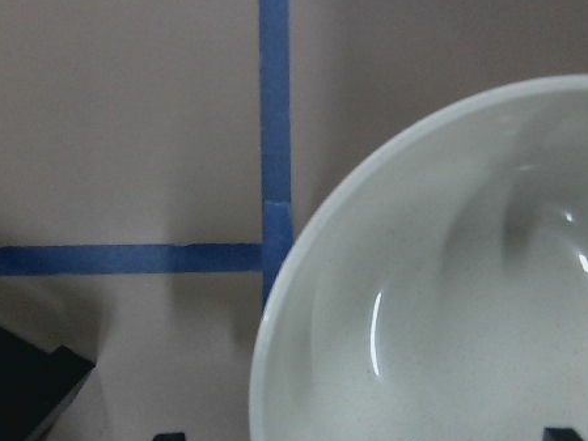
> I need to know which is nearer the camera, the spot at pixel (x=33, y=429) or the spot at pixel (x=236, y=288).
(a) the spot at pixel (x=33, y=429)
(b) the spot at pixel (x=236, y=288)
(a)
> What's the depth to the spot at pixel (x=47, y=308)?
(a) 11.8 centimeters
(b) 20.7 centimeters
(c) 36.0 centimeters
(b)
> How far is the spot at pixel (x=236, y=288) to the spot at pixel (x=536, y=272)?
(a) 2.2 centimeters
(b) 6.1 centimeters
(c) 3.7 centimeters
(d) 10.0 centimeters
(d)
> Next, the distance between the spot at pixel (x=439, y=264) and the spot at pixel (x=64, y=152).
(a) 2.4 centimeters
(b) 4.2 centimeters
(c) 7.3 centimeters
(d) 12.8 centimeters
(d)
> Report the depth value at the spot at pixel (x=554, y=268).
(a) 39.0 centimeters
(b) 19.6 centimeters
(b)
